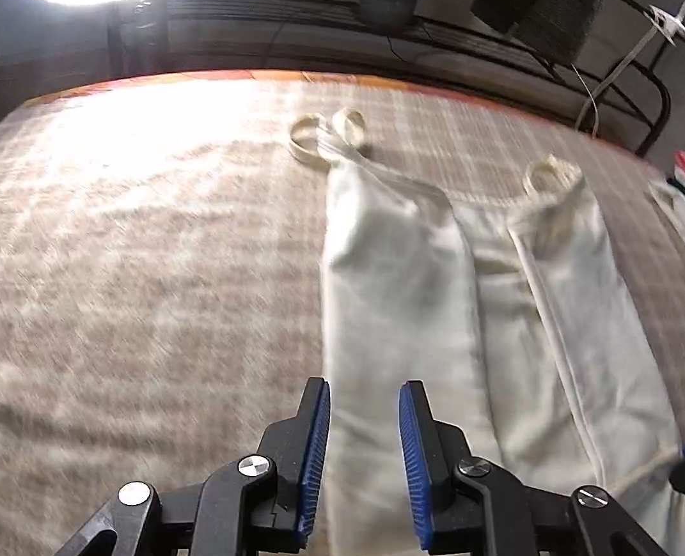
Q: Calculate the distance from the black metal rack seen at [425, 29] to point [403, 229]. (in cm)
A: 88.3 cm
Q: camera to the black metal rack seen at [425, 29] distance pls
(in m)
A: 0.838 m
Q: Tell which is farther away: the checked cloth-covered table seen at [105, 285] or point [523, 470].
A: The checked cloth-covered table seen at [105, 285]
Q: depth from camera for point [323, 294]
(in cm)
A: 20.3 cm
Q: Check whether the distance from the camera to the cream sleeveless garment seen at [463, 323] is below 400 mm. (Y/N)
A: Y
